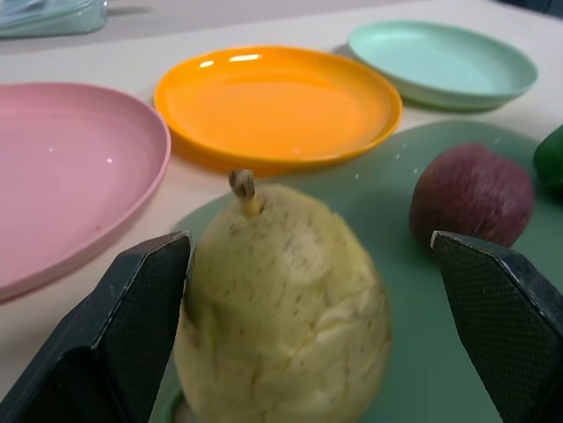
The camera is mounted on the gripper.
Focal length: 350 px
The range from the camera to point (205, 68) is 32cm.
The direct distance between point (208, 83) and point (196, 127) works out to 8cm.
Point (523, 303) appears at a camera distance of 6cm.
From the viewpoint of this photo, point (193, 400) is 9cm away.
